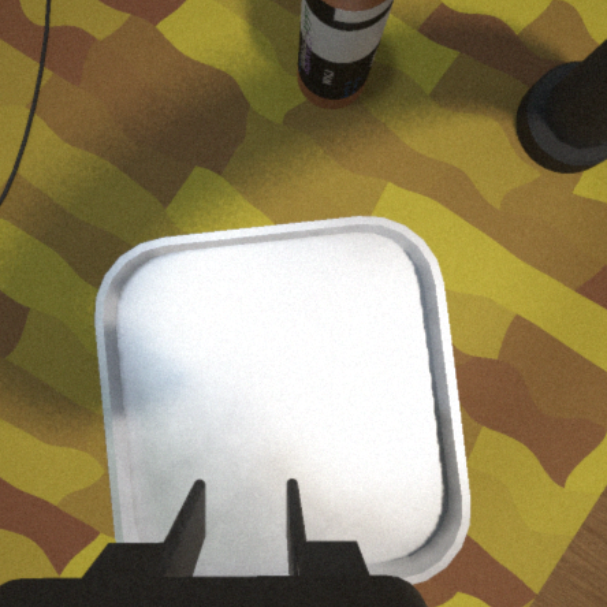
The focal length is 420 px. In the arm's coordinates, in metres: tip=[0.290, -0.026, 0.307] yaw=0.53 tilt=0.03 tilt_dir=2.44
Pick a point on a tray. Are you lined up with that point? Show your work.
Tray: pixel (285, 394)
Going straight down, the gripper lands at: (265, 406)
Gap right in the image ≈ 0.017 m
Gap up in the image ≈ 0.010 m
Image right, in the arm's axes = (cos(yaw), sin(yaw)) = (cos(0.53), sin(0.53)) = (0.863, 0.506)
Image up, in the arm's axes = (-sin(yaw), cos(yaw)) = (-0.506, 0.863)
Move = gap right × image right + gap up × image up = 0.017 × (0.863, 0.506) + 0.010 × (-0.506, 0.863) = (0.010, 0.017) m
Goal = tip + move = (0.290, -0.026) + (0.010, 0.017) = (0.300, -0.009) m
Distance to move = √(0.010² + 0.017²) = 0.01972 m
Lined up (within 0.02 m)? 0.01972 < 0.02, so yes
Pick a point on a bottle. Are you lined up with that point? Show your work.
Bottle: pixel (343, 22)
Going straight down, the gripper lands at: (265, 406)
Gap right in the image ≈ 0.054 m
Gap up in the image ≈ 0.260 m
Image right, in the arm's axes = (cos(yaw), sin(yaw)) = (cos(0.53), sin(0.53)) = (0.863, 0.506)
Image up, in the arm's axes = (-sin(yaw), cos(yaw)) = (-0.506, 0.863)
Move = gap right × image right + gap up × image up = 0.054 × (0.863, 0.506) + 0.260 × (-0.506, 0.863) = (-0.085, 0.252) m
Goal = tip + move = (0.290, -0.026) + (-0.085, 0.252) = (0.205, 0.226) m
Distance to move = √((-0.085)² + 0.252²) = 0.266 m
Lined up (within 0.02 m)? 0.266 ≥ 0.02, so no
